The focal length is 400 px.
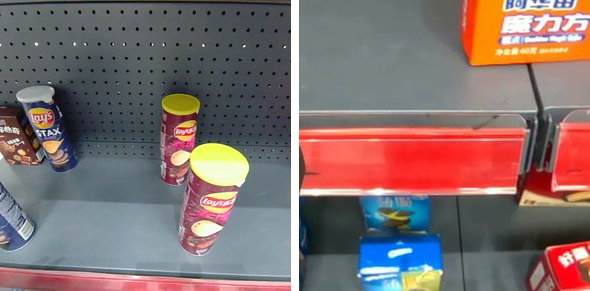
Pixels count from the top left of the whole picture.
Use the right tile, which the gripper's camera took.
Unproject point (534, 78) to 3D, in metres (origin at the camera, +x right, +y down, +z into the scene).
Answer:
(0.053, -0.040, 0.240)

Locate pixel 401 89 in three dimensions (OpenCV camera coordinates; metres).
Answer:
(-0.025, -0.032, 0.230)

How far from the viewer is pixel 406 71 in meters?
0.239

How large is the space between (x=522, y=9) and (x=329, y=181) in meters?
0.143

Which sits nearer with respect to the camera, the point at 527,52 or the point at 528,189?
the point at 527,52

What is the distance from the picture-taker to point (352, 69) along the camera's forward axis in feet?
0.783

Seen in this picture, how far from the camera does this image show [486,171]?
23.1 cm

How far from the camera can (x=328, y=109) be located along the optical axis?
21.8cm

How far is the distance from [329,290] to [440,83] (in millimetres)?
440

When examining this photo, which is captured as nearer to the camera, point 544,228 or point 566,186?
point 566,186

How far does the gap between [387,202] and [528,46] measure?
1.200 ft

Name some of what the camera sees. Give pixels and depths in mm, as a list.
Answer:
- red shelf lip (407, 154): 222 mm

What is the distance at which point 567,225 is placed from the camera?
0.643m

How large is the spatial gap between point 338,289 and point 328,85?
1.382ft

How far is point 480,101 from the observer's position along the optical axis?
22.7 centimetres

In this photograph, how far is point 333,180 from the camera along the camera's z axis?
227mm

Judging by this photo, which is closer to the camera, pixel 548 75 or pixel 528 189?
pixel 548 75

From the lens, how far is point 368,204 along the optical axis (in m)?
0.554
